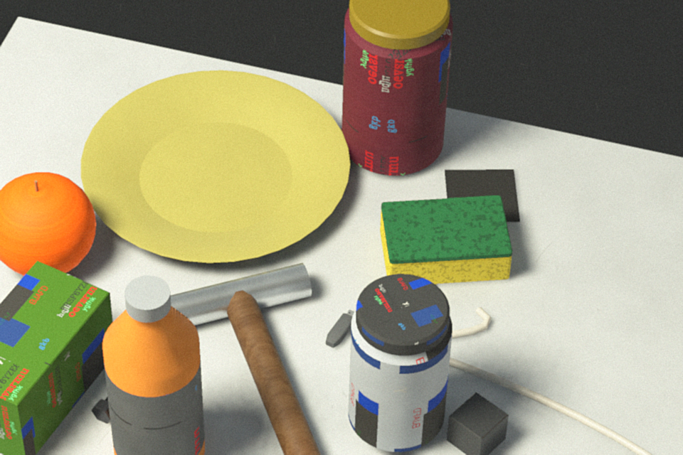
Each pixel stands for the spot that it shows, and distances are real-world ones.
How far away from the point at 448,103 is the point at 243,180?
127.1 centimetres

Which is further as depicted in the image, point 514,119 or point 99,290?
point 514,119

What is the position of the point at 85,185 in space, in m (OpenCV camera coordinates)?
(-0.203, -0.034, 1.610)

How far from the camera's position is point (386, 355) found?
138.5 centimetres

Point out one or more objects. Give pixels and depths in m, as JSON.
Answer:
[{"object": "hammer", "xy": [260, 342], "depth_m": 1.498}, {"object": "plug", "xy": [339, 329], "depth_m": 1.531}]

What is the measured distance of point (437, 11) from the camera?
1.558 m

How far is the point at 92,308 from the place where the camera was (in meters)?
1.457

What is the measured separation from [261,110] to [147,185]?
0.399ft

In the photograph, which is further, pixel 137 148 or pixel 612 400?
pixel 137 148

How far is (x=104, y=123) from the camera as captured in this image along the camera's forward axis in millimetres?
1659

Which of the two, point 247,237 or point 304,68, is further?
point 304,68

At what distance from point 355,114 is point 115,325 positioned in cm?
33.7

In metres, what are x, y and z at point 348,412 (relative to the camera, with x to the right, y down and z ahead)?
(0.005, 0.134, 1.472)

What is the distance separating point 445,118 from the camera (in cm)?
164.1

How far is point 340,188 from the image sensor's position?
161.4 centimetres

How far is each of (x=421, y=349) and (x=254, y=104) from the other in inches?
15.02

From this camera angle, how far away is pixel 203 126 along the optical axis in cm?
168.0

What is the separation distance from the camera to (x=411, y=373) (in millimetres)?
1392
